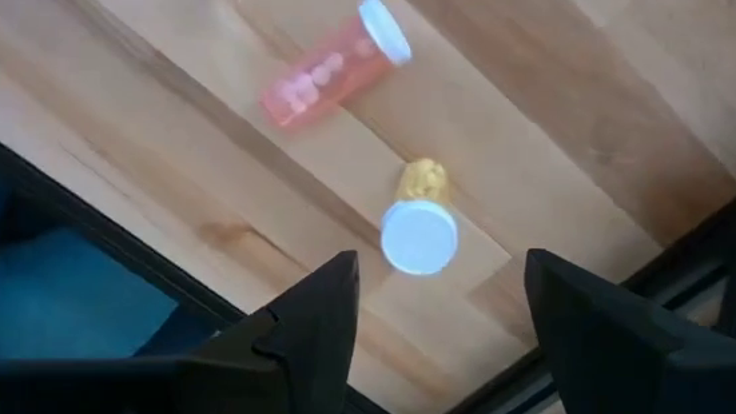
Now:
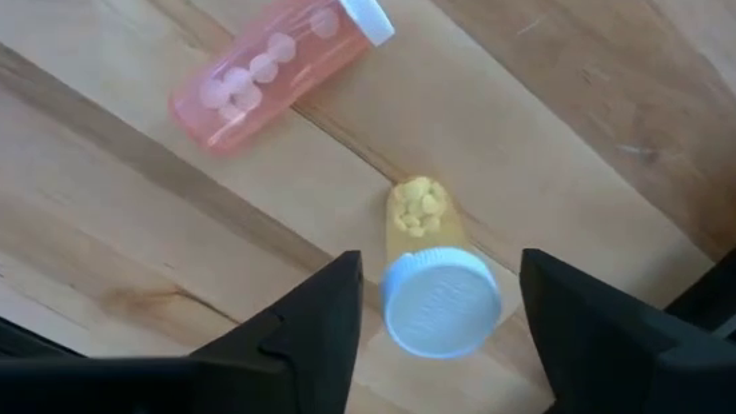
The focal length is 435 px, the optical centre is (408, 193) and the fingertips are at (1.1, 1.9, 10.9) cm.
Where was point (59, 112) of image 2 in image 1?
[186, 96]
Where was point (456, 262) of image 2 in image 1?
[428, 207]
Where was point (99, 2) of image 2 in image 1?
[220, 26]
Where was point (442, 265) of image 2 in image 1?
[419, 208]
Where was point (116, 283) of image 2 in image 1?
[209, 219]
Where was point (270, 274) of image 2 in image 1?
[313, 222]
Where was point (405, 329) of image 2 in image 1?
[393, 249]
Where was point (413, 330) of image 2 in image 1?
[397, 251]
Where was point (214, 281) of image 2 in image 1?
[274, 224]
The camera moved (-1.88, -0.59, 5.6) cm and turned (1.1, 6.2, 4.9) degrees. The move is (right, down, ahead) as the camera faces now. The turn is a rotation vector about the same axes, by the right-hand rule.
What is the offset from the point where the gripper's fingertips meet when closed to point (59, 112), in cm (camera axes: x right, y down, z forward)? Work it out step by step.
Same point in image 1: (186, 96)
Lens distortion: small
With the camera's turn undone = (186, 96) rotated by (-1.1, -6.2, -4.9) degrees = (116, 121)
Parallax in x = 116 - 59 = 57 px
Pixels from centre = 116 - 408 = -292 px
Depth = (focal length * move right - pixels from centre * move ahead) / parallax = (435 * (-1.88) - (-292) * 5.6) / 57 = (-817.8 - (-1635.2)) / 57 = 817.4 / 57 = 14.3 cm
Right of the camera = (x - centre x) * depth / focal length = (59 - 408) * 14.3 / 435 = -11.5 cm
Down from the camera = (y - centre y) * depth / focal length = (112 - 193) * 14.3 / 435 = -2.7 cm
From the fingertips = (right, down, depth) - fingertips = (-11.5, -2.7, 14.3) - (1.1, 1.9, 10.9) = (-12.6, -4.6, 3.4) cm
Between the fingers? no
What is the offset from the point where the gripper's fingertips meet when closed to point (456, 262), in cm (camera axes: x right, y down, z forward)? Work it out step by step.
Same point in image 1: (428, 207)
Lens distortion: small
With the camera's turn undone = (428, 207) rotated by (-1.1, -6.2, -4.9) degrees = (382, 216)
Parallax in x = 382 - 456 = -74 px
Pixels from centre = 382 - 408 = -26 px
Depth = (focal length * move right - pixels from centre * move ahead) / parallax = (435 * (-1.88) - (-26) * 5.6) / (-74) = (-817.8 - (-145.6)) / (-74) = -672.2 / (-74) = 9.1 cm
Right of the camera = (x - centre x) * depth / focal length = (456 - 408) * 9.1 / 435 = 1.0 cm
Down from the camera = (y - centre y) * depth / focal length = (262 - 193) * 9.1 / 435 = 1.4 cm
From the fingertips = (right, down, depth) - fingertips = (1.0, 1.4, 9.1) - (1.1, 1.9, 10.9) = (-0.1, -0.5, -1.8) cm
Between the fingers? maybe
